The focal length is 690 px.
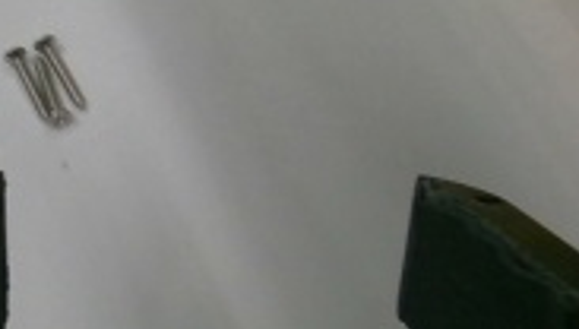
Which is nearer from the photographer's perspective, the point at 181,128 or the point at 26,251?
the point at 26,251

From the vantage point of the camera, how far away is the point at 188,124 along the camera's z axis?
0.187 m

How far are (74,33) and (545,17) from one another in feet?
0.442

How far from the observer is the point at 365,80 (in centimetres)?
19.9

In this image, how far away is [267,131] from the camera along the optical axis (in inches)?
7.43

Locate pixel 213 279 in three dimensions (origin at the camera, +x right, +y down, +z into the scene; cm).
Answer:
(-1.9, 2.8, 17.0)

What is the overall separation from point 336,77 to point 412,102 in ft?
0.069

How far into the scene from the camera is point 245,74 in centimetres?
19.6

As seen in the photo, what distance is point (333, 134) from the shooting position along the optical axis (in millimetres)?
191

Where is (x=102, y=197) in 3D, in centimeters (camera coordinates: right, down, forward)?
(-4.9, 0.9, 17.5)

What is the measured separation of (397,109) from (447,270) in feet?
0.342

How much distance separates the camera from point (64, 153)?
179 millimetres

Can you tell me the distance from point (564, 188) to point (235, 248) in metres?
0.084

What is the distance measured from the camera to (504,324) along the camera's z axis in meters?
0.085

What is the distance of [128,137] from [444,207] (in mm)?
108

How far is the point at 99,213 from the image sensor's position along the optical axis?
17.3 centimetres

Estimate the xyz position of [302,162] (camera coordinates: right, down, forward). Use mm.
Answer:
(3, 0, 186)

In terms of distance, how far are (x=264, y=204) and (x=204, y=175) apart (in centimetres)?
1.7

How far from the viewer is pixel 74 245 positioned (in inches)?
6.65
